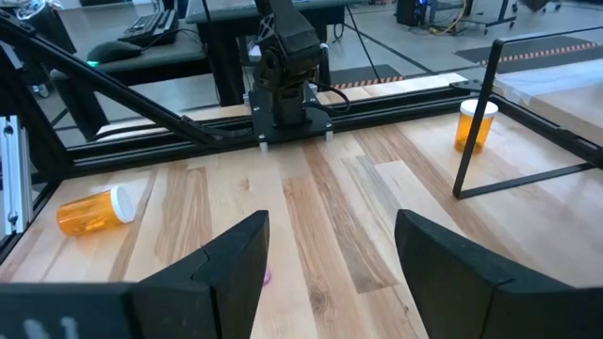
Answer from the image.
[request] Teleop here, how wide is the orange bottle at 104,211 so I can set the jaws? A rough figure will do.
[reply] 40 mm
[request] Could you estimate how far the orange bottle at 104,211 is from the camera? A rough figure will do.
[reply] 349 mm
